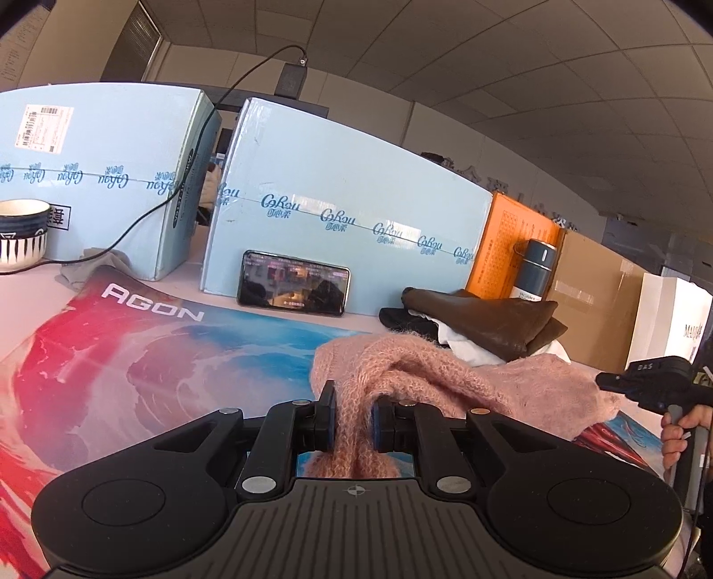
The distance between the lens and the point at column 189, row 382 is 9.0 in.
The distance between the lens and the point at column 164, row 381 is 8.6 in.
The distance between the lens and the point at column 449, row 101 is 136.5 in.
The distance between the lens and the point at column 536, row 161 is 169.5 in.
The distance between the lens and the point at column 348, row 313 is 21.2 in.
